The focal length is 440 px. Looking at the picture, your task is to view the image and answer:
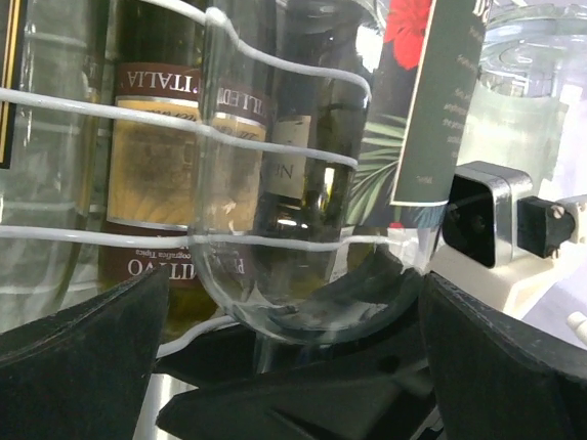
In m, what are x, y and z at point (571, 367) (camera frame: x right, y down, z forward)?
(0.045, 0.024, 0.069)

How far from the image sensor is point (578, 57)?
0.826 ft

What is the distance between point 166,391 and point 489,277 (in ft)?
0.576

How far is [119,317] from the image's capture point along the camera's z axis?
11.2cm

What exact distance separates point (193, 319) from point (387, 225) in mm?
133

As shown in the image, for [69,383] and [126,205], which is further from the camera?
[126,205]

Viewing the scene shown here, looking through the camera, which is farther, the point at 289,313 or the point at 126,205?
the point at 126,205

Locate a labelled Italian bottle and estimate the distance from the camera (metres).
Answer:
[149,162], 0.202 metres

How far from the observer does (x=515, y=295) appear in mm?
186

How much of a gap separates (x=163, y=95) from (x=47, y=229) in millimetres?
97

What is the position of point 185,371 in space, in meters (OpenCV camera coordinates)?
(-0.045, 0.064, 0.186)

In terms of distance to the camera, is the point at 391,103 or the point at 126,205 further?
the point at 126,205

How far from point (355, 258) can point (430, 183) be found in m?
0.031

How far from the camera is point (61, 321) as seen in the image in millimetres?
97

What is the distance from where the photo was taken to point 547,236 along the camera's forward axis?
182 millimetres

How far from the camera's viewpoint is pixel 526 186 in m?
0.191

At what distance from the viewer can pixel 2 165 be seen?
0.146 meters

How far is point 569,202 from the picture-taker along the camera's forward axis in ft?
0.598
